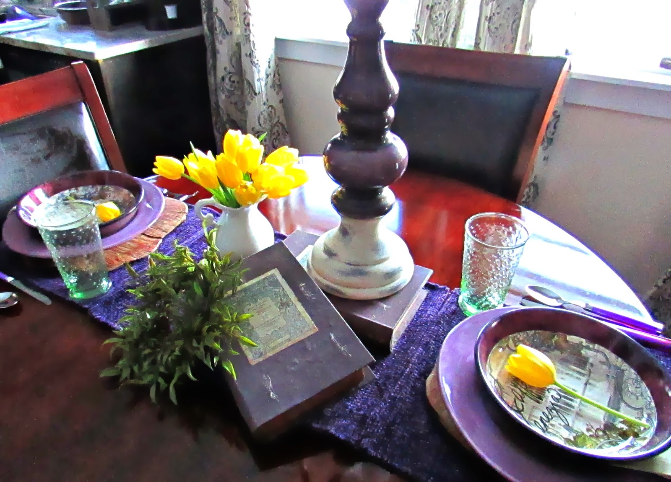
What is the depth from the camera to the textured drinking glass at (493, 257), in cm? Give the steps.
Opposite edges: (499, 213), (489, 309)
Physical span parallel to the image plane ≈ 14.3 cm
Apparent span = √((499 - 489)² + (309 - 213)²) = 97 px
Focal length ≈ 470 px
Distance = focal length · physical span / apparent span = 470 · 14.3 / 97 = 69.3 cm
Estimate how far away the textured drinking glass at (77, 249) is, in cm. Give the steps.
Opposite edges: (62, 201), (84, 299)
Physical span parallel to the image plane ≈ 15.2 cm
Apparent span = √((84 - 62)² + (299 - 201)²) = 100 px
Distance = focal length · physical span / apparent span = 470 · 15.2 / 100 = 71.4 cm
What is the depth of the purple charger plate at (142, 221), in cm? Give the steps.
Opposite edges: (3, 241), (165, 203)
Physical span parallel to the image plane ≈ 29.3 cm
Apparent span = √((165 - 3)² + (241 - 203)²) = 166 px
Distance = focal length · physical span / apparent span = 470 · 29.3 / 166 = 83.0 cm
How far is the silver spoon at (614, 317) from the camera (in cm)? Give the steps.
Opposite edges: (524, 290), (661, 332)
Physical span parallel to the image plane ≈ 20.5 cm
Apparent span = √((661 - 524)² + (332 - 290)²) = 143 px
Distance = focal length · physical span / apparent span = 470 · 20.5 / 143 = 67.4 cm
